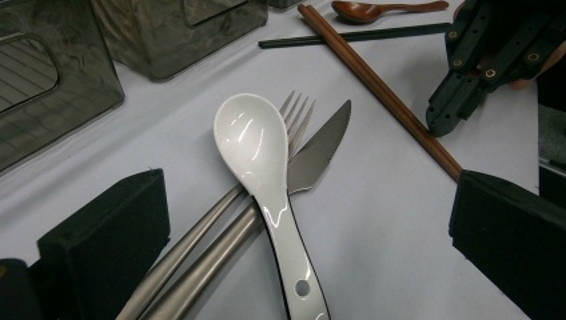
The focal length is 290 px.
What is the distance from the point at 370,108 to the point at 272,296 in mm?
157

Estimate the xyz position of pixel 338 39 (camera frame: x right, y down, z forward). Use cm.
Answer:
(5.4, -11.4, 27.4)

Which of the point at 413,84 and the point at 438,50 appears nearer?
the point at 413,84

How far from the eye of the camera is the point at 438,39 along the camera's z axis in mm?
321

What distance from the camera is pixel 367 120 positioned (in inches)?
8.43

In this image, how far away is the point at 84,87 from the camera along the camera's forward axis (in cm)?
17.3

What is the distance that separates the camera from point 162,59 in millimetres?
210

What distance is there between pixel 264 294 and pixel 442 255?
9.3 cm

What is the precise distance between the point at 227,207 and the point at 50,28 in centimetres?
12.7

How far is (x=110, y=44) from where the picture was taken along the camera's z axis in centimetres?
22.1

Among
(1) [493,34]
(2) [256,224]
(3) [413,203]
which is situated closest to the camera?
(2) [256,224]

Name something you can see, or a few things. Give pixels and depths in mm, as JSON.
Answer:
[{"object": "steel fork", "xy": [298, 114], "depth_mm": 212}, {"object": "serrated knife", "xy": [321, 151], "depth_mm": 187}, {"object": "white ceramic spoon", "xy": [258, 151], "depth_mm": 164}]

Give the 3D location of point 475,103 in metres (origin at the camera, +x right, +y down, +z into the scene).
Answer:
(0.129, -0.037, 0.191)

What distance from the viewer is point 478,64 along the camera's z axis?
0.20 meters

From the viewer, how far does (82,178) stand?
159 millimetres

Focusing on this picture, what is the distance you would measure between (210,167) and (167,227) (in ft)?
0.29

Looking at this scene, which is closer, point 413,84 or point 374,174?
point 374,174

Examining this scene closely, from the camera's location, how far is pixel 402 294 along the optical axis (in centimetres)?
13.3
